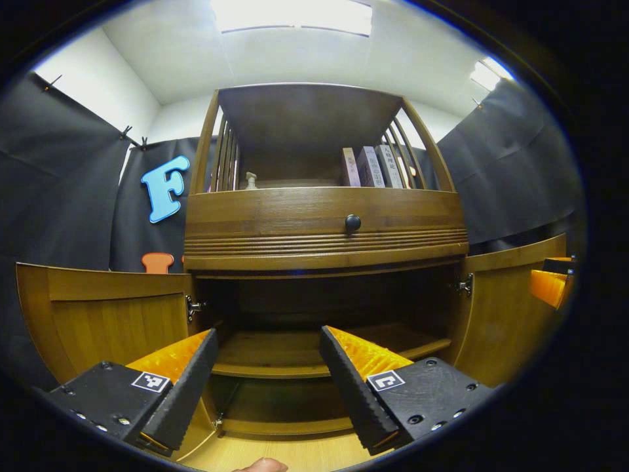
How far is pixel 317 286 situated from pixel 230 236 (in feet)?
1.364

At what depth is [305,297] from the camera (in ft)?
2.068

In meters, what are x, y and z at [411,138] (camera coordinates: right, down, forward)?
(0.738, -0.778, 1.246)

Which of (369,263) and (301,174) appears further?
(301,174)

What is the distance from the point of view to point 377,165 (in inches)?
24.02

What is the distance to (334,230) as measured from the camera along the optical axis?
0.319 m

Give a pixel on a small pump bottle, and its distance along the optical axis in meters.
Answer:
(251, 179), 0.649 meters

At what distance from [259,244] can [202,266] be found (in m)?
0.095

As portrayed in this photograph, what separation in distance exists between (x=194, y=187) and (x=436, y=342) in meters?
0.629

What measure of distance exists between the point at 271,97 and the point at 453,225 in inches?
23.77

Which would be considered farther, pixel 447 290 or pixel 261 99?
pixel 261 99

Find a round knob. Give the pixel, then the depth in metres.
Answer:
(352, 222), 0.310 metres

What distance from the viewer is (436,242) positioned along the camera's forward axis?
340 millimetres

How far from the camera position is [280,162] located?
0.751 m

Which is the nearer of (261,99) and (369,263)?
(369,263)

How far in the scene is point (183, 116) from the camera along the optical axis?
1.226 meters

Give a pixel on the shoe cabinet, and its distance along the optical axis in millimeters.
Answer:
[325,229], 318 millimeters

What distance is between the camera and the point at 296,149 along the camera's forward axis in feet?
2.477

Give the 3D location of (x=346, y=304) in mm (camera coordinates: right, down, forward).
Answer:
(113, 255, 659)

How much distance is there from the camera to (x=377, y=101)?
52.4 centimetres
